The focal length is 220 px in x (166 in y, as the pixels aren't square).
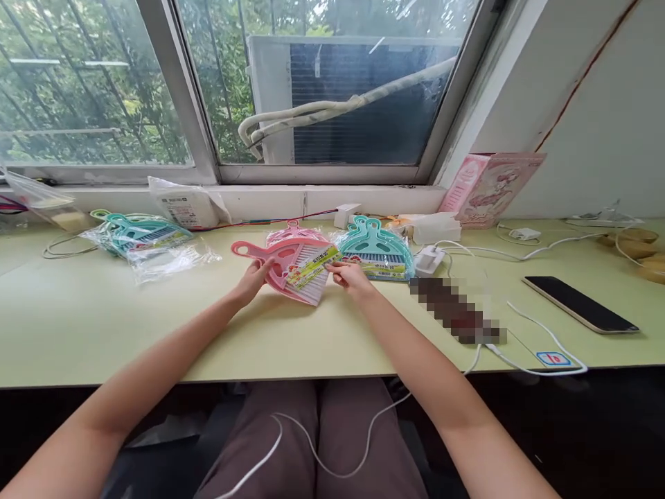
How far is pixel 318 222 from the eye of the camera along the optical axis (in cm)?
74.9

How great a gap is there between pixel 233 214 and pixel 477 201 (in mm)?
739

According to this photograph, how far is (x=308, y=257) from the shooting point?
17.07 inches

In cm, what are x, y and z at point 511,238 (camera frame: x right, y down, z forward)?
(53.6, -4.3, 72.9)

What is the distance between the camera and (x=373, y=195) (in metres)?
0.72

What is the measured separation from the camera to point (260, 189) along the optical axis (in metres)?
0.67

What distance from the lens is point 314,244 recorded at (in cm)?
44.7

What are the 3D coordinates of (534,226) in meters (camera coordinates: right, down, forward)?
(0.663, -0.103, 0.810)

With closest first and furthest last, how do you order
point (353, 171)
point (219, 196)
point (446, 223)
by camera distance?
1. point (219, 196)
2. point (446, 223)
3. point (353, 171)

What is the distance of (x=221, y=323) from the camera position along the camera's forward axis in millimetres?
315

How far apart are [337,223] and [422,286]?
1.166 feet

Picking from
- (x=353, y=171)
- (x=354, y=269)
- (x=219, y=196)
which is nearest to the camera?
(x=354, y=269)

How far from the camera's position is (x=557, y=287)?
51.8 cm

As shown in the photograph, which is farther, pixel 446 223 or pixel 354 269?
pixel 446 223

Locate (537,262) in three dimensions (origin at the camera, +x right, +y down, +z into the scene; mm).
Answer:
(504, 44, 606)

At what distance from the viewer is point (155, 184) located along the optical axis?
1.717ft

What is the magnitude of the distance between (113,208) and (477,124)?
3.834 feet

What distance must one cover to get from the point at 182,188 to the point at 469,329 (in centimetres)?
71.0

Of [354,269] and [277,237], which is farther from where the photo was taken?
[277,237]

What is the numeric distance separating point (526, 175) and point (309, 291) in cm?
70.3

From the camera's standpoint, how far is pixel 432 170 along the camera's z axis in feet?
2.60

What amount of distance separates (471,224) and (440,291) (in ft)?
1.46

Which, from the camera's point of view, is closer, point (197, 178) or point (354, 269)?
point (354, 269)
